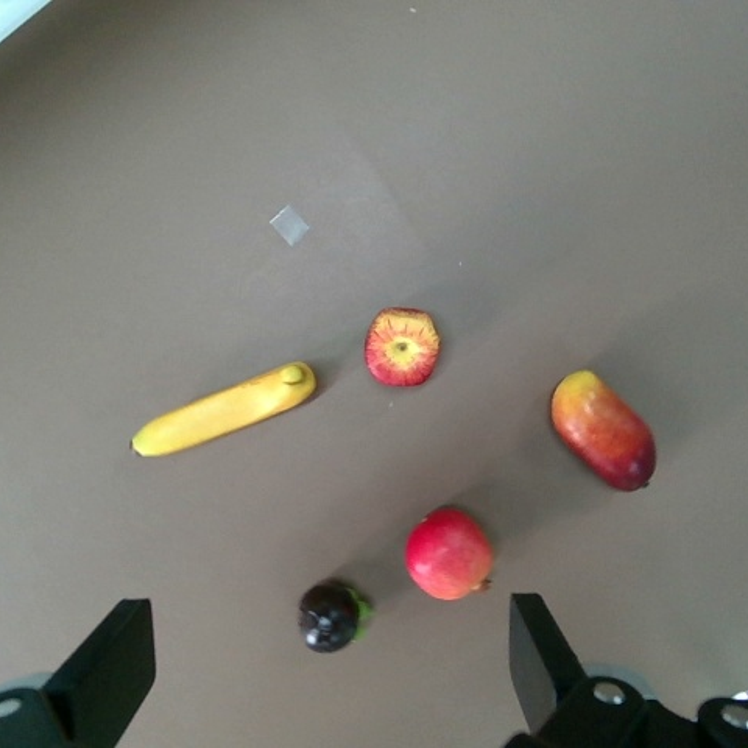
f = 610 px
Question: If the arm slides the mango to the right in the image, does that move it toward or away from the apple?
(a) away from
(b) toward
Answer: a

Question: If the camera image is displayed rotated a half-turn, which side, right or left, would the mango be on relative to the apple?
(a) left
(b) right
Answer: a

